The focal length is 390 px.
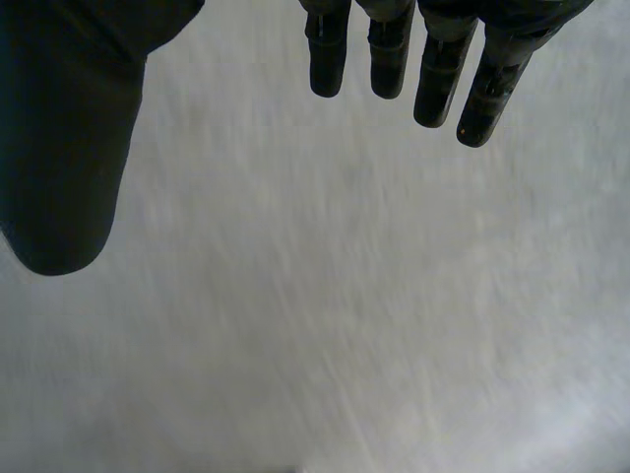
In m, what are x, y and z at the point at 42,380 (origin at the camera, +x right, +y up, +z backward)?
(-0.491, -0.270, -0.702)

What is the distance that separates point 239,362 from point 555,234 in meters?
0.752

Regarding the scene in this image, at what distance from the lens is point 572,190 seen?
2.696ft

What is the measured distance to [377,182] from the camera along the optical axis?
0.691 metres

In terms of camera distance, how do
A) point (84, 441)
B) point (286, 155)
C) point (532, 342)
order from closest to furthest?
point (286, 155) < point (84, 441) < point (532, 342)

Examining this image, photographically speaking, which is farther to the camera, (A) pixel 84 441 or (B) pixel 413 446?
(B) pixel 413 446

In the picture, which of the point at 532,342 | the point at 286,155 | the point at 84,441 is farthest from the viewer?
the point at 532,342

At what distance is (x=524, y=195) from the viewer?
79.2 centimetres

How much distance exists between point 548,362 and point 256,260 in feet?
3.073

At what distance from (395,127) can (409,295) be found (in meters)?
0.369

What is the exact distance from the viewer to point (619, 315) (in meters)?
1.093

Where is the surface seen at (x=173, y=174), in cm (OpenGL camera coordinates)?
(-21.1, 8.9, -59.2)

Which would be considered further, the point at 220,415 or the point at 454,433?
the point at 454,433

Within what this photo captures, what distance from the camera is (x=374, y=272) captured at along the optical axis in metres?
0.782

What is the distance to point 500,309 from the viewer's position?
3.088 ft

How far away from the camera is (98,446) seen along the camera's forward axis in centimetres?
81.1

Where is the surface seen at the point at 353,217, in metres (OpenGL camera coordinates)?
(0.077, 0.029, -0.711)

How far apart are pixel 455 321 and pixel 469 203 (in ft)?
1.018

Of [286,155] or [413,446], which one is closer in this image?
[286,155]

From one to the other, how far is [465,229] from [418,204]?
0.440 feet

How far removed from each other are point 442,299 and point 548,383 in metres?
0.597

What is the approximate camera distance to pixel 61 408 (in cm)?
74.2

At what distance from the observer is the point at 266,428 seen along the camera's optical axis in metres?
0.919
